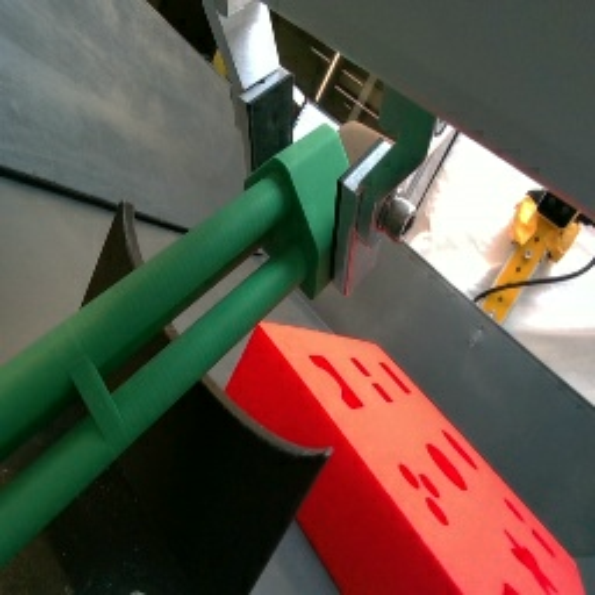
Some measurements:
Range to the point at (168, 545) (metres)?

Roughly 0.142 m from the viewpoint.

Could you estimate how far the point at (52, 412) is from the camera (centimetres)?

Close to 9.1 cm.

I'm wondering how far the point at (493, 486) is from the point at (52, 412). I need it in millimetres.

It comes to 341 mm.

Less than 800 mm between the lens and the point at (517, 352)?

yes

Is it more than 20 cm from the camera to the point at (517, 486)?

yes

